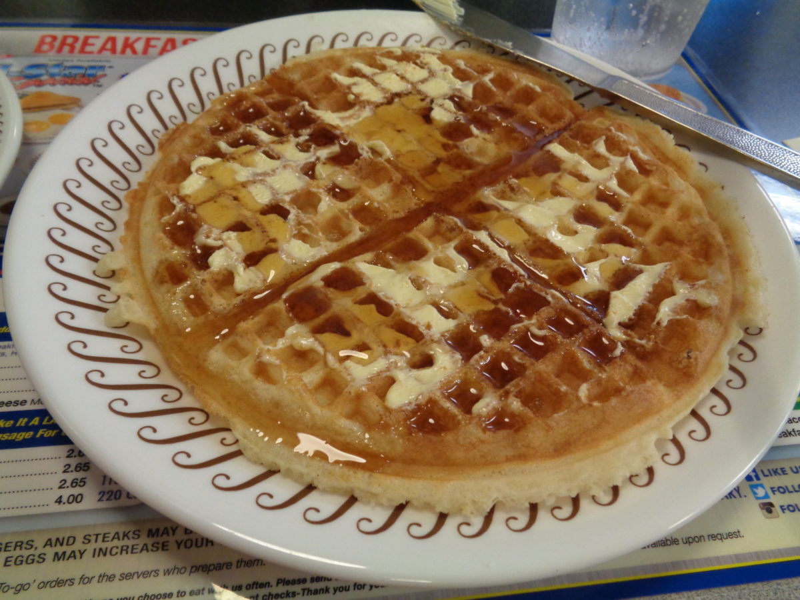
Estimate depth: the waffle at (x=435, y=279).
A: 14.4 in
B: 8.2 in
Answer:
B
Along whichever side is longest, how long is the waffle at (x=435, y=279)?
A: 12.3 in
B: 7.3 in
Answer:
B
